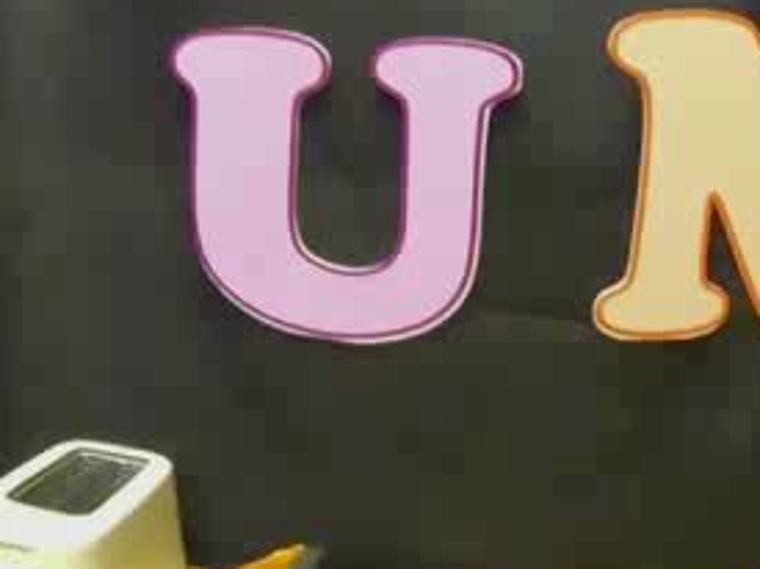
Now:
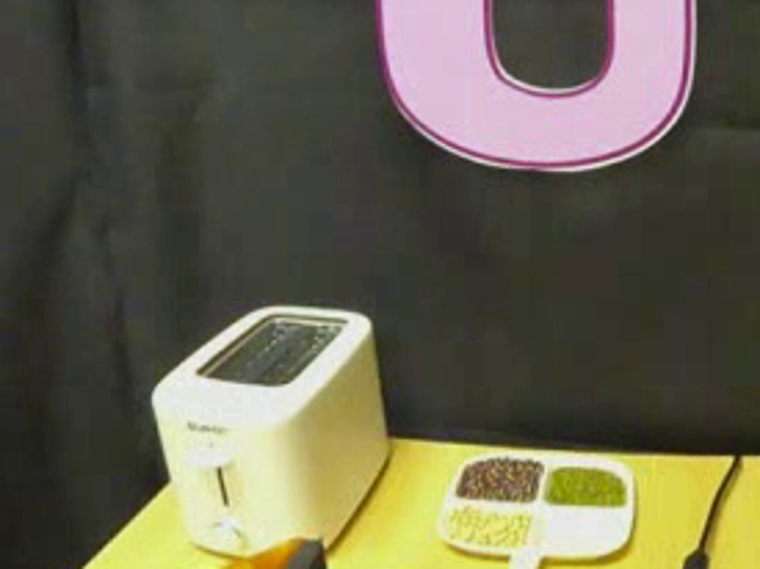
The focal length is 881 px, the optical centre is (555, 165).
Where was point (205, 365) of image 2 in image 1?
[14, 490]
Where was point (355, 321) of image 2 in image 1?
[155, 461]
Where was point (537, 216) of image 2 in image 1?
[330, 379]
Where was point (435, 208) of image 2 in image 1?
[237, 362]
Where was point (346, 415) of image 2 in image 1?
[146, 544]
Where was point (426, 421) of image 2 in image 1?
[219, 557]
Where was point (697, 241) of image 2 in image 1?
[472, 409]
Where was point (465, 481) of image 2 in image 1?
out of view
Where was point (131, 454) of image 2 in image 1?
out of view
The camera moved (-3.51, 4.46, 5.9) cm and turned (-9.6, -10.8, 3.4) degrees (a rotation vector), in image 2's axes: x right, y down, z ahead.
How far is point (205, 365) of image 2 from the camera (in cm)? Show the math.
Match in image 1: (14, 490)
Lens distortion: too large to triangulate
Depth ≈ 64.6 cm
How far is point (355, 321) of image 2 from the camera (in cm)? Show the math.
Match in image 1: (155, 461)
Lens distortion: too large to triangulate
Depth ≈ 75.7 cm
